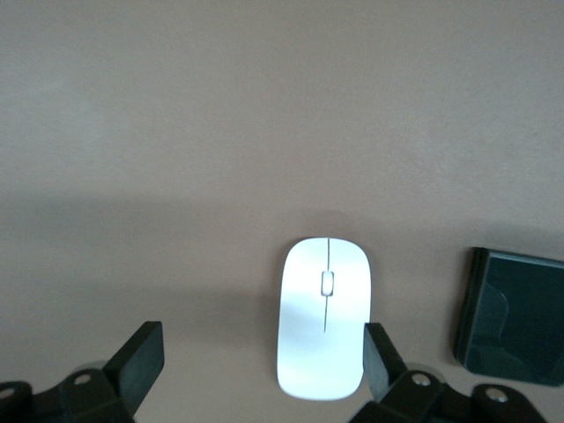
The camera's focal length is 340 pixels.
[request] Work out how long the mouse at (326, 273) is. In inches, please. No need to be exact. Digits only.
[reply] 4
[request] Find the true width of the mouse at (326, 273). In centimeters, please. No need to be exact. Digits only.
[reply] 6
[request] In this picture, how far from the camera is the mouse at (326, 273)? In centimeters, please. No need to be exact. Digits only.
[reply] 21
